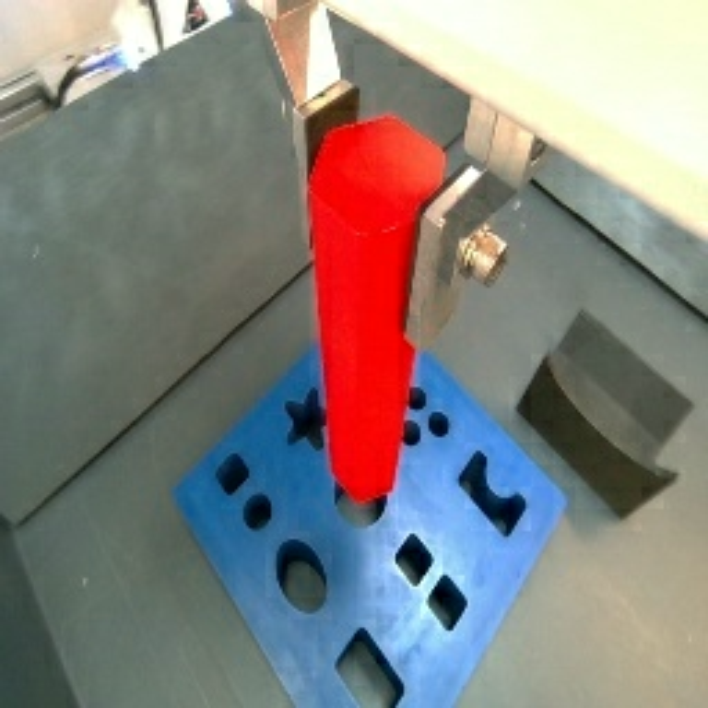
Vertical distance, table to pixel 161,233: 86 mm
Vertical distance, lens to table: 386 mm
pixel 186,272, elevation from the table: 57 mm
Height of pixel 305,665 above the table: 50 mm
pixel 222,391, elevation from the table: 0 mm
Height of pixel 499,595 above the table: 50 mm
